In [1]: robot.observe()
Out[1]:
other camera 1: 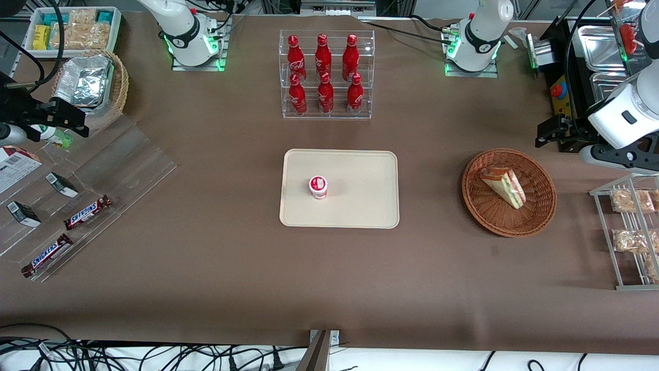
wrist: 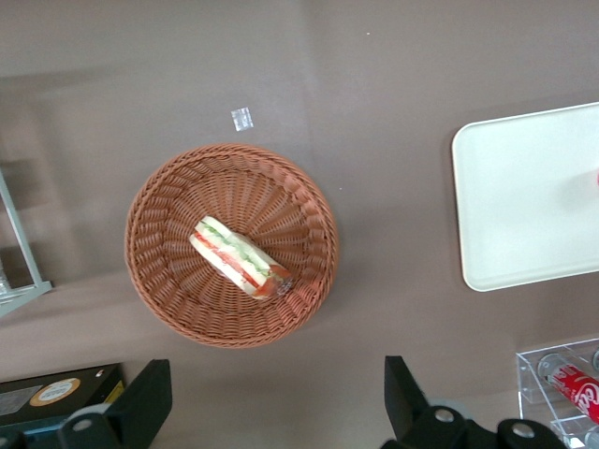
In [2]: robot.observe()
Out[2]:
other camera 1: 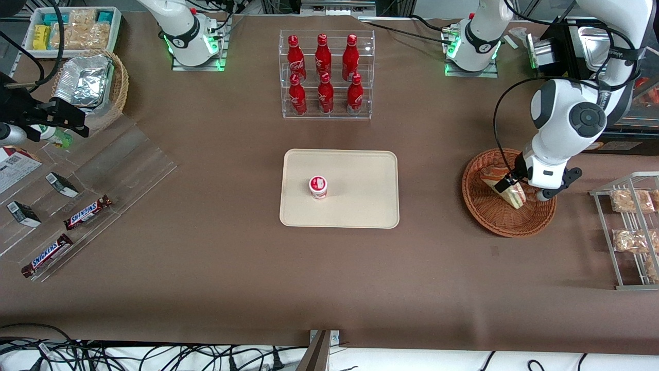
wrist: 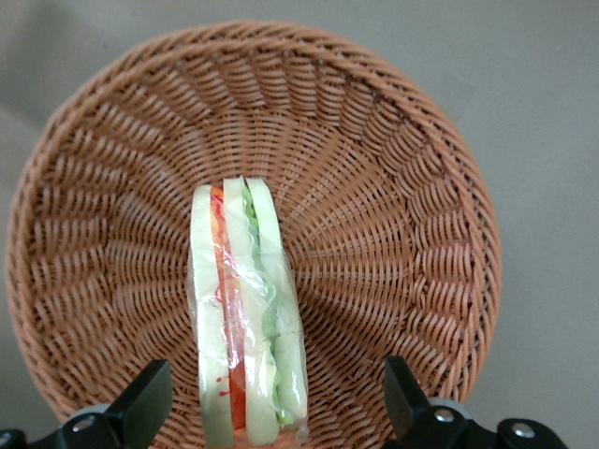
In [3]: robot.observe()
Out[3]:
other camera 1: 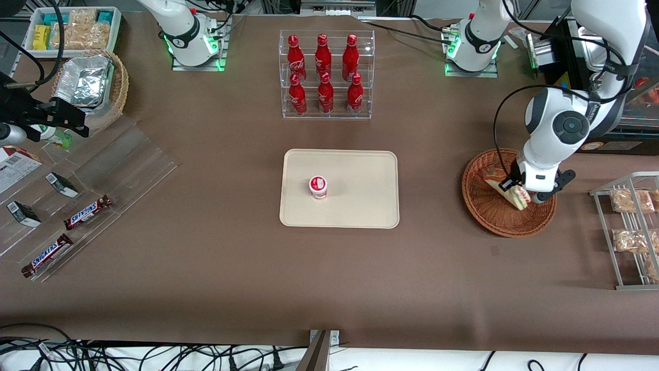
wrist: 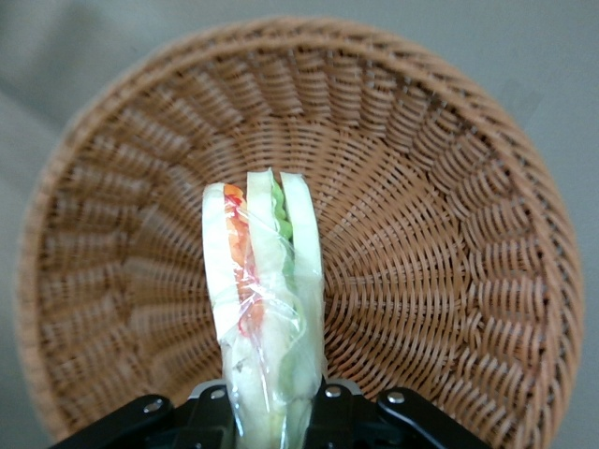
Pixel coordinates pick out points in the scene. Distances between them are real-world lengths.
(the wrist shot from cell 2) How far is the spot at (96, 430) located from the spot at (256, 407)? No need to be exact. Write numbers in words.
seven centimetres
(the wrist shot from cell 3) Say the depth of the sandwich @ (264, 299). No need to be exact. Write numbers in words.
fourteen centimetres
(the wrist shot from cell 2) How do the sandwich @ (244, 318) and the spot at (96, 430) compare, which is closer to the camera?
the spot at (96, 430)
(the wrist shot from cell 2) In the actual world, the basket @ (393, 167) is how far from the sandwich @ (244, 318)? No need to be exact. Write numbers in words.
fourteen centimetres
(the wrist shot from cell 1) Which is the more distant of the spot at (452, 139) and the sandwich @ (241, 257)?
the spot at (452, 139)
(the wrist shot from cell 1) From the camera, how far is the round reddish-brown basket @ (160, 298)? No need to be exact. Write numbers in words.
fifty-three centimetres
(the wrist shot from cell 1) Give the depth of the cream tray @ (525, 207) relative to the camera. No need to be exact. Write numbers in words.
fifty-six centimetres
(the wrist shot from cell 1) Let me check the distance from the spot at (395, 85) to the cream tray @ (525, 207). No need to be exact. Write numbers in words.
twenty-eight centimetres
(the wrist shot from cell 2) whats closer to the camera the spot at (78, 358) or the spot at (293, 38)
the spot at (293, 38)
